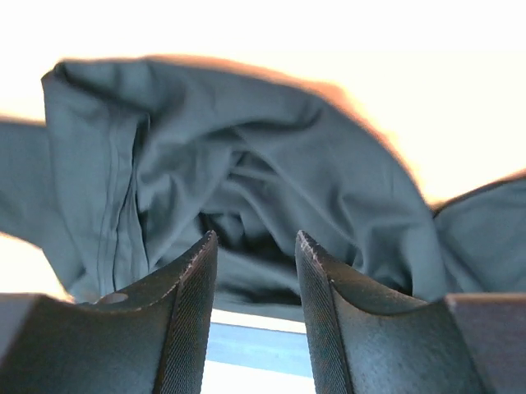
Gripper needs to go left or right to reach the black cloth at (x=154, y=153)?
Confirmed: left.

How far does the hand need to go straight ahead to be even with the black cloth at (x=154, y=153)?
Approx. 7.6 centimetres.

